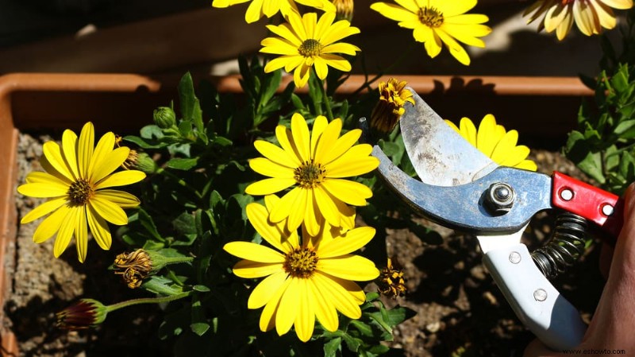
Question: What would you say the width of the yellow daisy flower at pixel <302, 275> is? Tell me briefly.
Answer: Around 6.0 cm, I'd say.

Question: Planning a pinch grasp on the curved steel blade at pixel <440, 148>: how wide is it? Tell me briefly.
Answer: Close to 2.5 cm.

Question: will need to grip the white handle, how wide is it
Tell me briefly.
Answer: That'd be about 1.9 cm.

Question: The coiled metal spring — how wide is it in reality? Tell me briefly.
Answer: That'd be about 1.5 cm.

